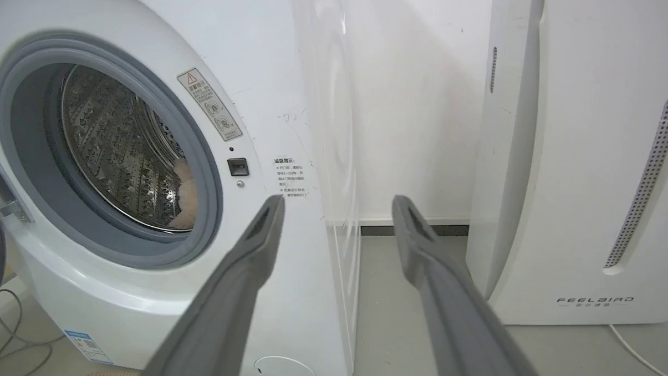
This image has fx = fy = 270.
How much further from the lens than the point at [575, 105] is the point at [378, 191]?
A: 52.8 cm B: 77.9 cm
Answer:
A
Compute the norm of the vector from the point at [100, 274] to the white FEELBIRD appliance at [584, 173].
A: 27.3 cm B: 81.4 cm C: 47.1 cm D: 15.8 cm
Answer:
B
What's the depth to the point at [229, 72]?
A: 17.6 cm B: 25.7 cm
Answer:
B
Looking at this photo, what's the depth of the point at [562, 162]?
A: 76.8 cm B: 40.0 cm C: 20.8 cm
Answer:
B
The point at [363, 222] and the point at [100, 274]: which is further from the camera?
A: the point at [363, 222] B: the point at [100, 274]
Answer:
A
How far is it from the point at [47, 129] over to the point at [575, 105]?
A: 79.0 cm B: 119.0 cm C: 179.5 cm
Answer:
A
